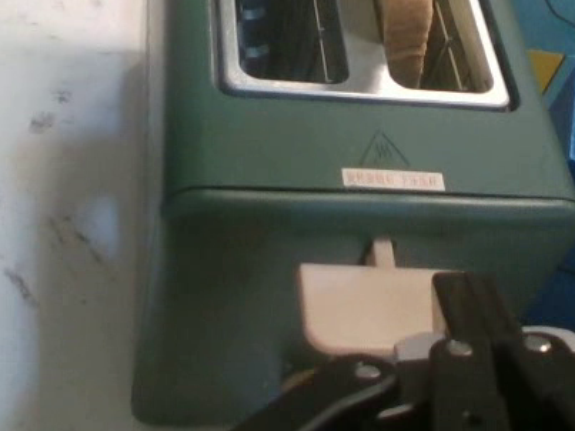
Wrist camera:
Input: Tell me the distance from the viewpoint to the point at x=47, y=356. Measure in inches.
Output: About 14.3 inches
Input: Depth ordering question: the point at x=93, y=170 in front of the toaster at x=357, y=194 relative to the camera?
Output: No
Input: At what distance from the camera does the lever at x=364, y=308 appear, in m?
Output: About 0.237 meters
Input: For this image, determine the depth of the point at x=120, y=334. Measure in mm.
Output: About 374 millimeters
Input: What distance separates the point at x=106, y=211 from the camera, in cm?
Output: About 40.8 centimeters
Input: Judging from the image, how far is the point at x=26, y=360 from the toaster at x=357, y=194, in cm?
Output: About 18.5 centimeters
